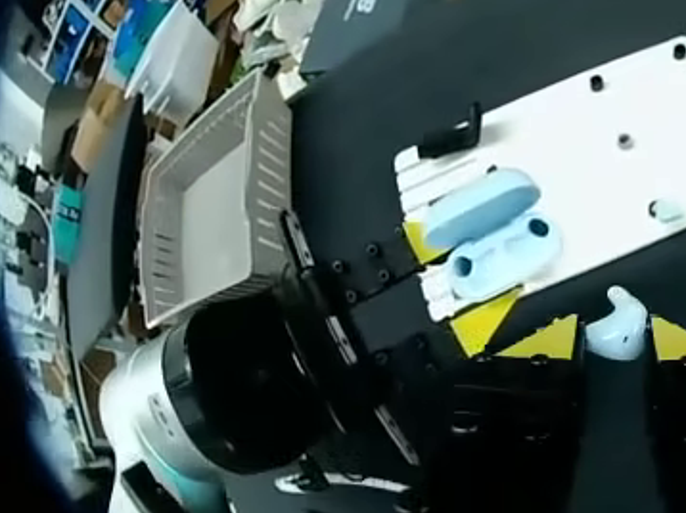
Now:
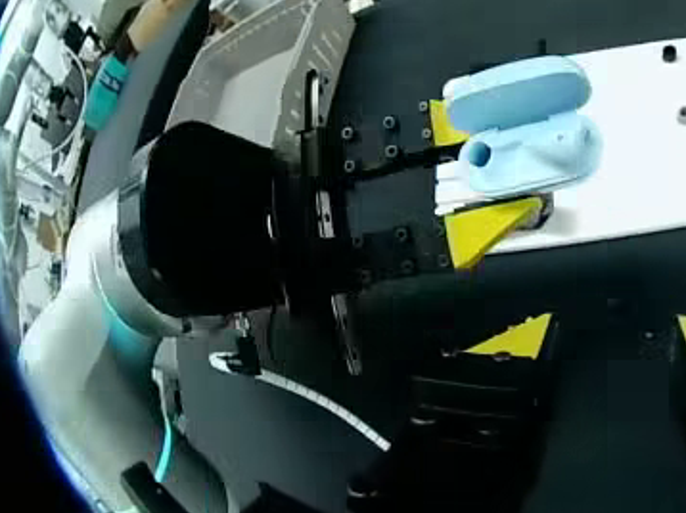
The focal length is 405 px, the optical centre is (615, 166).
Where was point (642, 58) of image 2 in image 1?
[571, 94]
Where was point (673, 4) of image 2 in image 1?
[590, 30]
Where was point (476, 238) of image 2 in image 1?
[481, 332]
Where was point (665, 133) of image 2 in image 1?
[609, 163]
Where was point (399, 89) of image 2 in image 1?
[352, 172]
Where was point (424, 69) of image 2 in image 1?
[371, 149]
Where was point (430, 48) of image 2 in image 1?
[369, 125]
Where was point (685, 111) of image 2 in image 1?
[623, 139]
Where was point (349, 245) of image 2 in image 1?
[374, 363]
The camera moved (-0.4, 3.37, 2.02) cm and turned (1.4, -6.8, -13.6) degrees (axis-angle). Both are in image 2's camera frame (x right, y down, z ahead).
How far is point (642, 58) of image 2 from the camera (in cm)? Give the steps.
Same point in image 1: (571, 94)
Lens distortion: small
Without the rotation = (571, 94) rotated by (-1.4, 6.8, 13.6) degrees = (636, 102)
Shift in y = 102 - 58 = 44 px
Pixels from centre = 102 - 166 = -64 px
Depth = (focal length * move down - pixels from centre * move ahead) / shift = (405 * 3.37 - (-64) * 2.02) / 44 = (1364.85 - (-129.28)) / 44 = 1494.13 / 44 = 34.0 cm
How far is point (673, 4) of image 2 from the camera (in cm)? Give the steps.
Same point in image 1: (590, 30)
Lens distortion: too large to triangulate
Depth by eye ~ 36.2 cm
